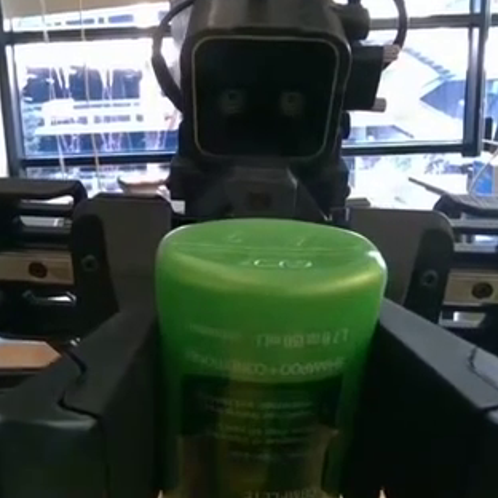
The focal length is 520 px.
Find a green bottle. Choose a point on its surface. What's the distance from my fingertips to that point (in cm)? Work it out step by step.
Where the fingertips would meet: at (261, 302), depth ≈ 10.9 cm
Green bottle: at (270, 284), depth ≈ 7.2 cm
Ahead = object depth - fingertip depth = 7.2 - 10.9 = -3.7 cm
Right of the fingertips ≈ -0.2 cm
Down from the fingertips ≈ -0.9 cm
Distance = sqrt(ahead^2 + right^2 + down^2) = sqrt((-3.7)^2 + (-0.2)^2 + (-0.9)^2) = 3.8 cm
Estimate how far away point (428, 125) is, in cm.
348.4
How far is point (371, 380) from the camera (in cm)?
8.7
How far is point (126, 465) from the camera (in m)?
0.071
